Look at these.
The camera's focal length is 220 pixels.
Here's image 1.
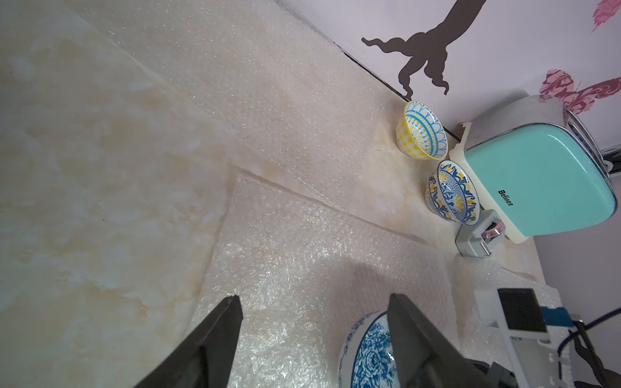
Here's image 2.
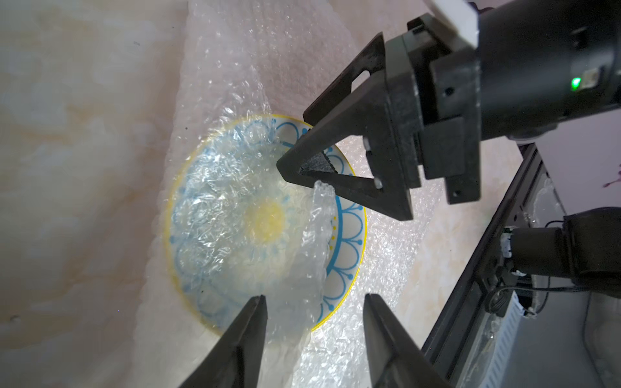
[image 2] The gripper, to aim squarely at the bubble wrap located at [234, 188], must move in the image up.
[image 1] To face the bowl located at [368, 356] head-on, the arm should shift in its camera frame down.
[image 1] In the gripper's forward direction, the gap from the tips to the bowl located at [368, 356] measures 2 inches.
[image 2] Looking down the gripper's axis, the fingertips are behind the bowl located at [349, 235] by 3 inches.
